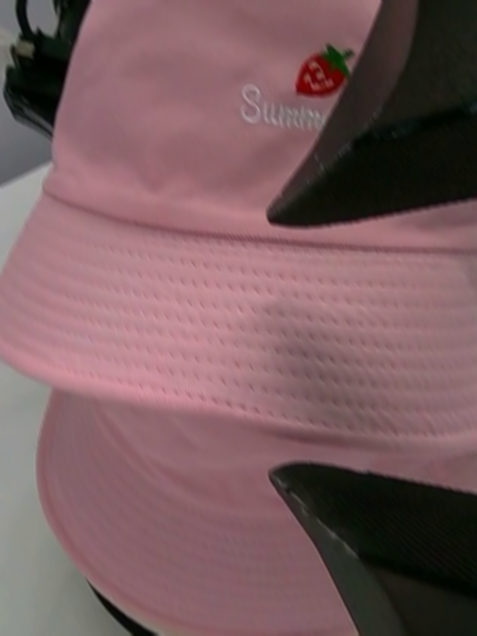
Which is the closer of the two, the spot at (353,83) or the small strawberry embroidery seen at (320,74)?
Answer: The spot at (353,83)
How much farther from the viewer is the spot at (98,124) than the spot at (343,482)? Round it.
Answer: 5 centimeters
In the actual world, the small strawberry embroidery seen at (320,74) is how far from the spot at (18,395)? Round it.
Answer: 37 centimeters
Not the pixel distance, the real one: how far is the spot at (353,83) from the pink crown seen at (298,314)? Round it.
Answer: 8 centimeters
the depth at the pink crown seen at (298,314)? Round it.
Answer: 17 centimeters
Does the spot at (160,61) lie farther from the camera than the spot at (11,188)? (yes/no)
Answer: No
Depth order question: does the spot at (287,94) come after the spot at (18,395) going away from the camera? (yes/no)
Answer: No
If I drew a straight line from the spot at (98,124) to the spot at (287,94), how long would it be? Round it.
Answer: 6 centimeters
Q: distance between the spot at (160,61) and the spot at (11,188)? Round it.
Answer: 57 centimeters
